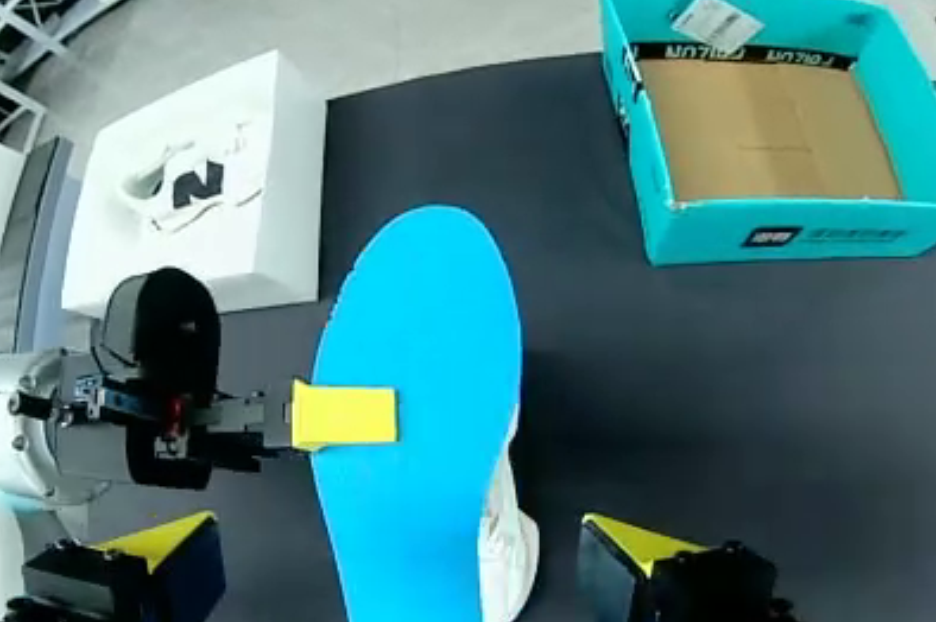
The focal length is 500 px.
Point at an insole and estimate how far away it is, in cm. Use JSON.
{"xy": [426, 314], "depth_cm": 21.2}
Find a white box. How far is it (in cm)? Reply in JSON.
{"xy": [257, 255], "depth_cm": 49.3}
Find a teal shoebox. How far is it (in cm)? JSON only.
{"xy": [789, 136], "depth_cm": 43.9}
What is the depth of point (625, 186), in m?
0.510
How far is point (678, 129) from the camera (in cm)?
49.1
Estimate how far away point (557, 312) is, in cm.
51.8
